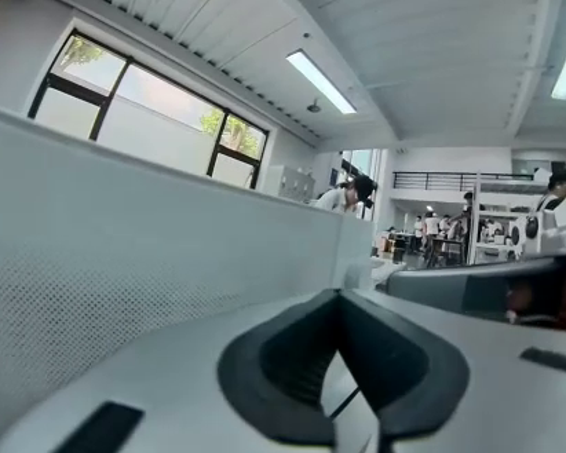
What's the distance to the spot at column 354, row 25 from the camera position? ~1.3 m
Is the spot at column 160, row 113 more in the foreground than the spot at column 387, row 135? Yes
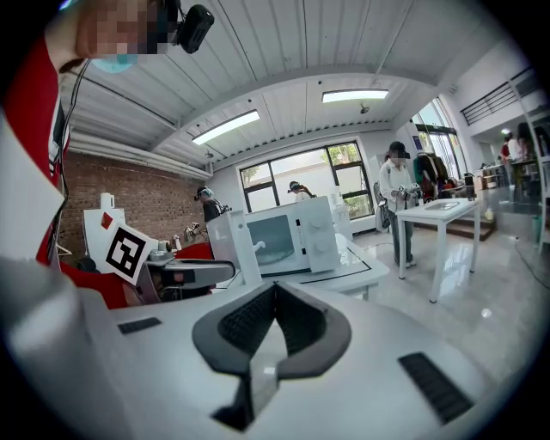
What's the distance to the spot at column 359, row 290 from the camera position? ~0.3 m
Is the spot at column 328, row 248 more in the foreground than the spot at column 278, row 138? Yes
